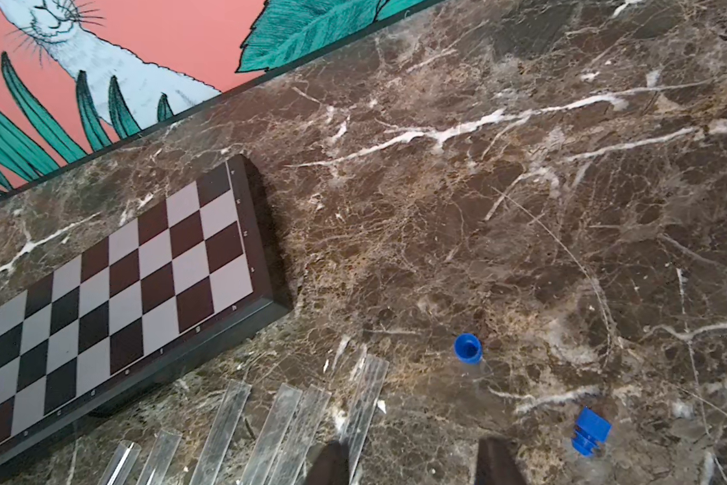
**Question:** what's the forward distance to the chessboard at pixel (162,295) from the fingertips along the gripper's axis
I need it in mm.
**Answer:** I'd say 218 millimetres.

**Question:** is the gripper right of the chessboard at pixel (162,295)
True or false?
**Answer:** true

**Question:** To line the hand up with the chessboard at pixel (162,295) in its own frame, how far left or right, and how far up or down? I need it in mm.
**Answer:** The gripper should go 194 millimetres left and 120 millimetres down.

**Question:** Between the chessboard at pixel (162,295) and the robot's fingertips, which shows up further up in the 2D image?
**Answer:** In the 2D image, the chessboard at pixel (162,295) appears further up.

